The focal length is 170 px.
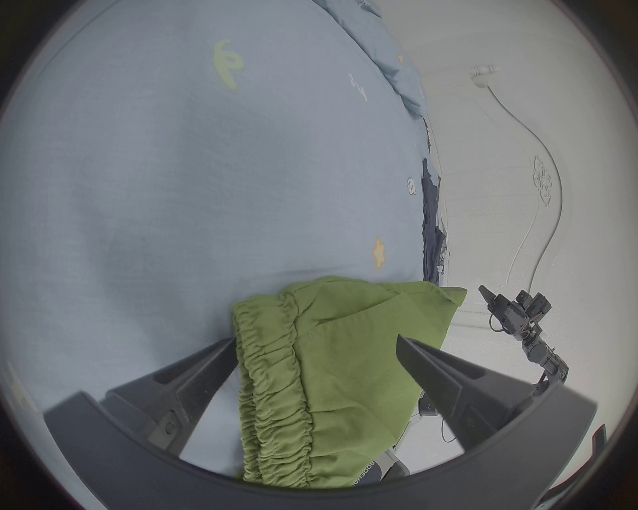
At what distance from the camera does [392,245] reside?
0.235 meters

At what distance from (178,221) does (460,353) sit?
1100mm

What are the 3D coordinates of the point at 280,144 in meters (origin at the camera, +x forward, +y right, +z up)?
(0.099, -0.025, 0.072)

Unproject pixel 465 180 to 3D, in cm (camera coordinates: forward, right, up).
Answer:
(62.3, 69.3, 35.7)

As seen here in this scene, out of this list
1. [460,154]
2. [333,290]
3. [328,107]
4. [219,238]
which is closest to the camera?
[219,238]

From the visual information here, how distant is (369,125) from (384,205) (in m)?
0.114

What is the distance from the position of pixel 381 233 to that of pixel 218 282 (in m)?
0.187

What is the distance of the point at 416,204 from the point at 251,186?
15.89 inches

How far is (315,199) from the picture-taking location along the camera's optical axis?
123mm

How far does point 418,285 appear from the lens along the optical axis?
20.3cm

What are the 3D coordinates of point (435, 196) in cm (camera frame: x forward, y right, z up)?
(56.1, 44.4, 22.3)

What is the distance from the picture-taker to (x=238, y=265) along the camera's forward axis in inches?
3.26

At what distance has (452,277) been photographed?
69.8 centimetres

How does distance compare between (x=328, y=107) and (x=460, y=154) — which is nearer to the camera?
(x=328, y=107)

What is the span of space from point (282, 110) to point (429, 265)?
50.9cm

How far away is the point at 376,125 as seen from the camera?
21.8 cm

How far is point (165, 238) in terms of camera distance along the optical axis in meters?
0.058

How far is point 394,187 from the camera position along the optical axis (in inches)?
9.94

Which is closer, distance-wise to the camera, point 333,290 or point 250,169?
point 250,169

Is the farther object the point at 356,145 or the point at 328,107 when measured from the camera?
the point at 356,145

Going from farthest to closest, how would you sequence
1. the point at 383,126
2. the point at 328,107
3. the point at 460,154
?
the point at 460,154
the point at 383,126
the point at 328,107

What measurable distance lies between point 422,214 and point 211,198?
19.15 inches

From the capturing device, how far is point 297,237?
0.364 feet
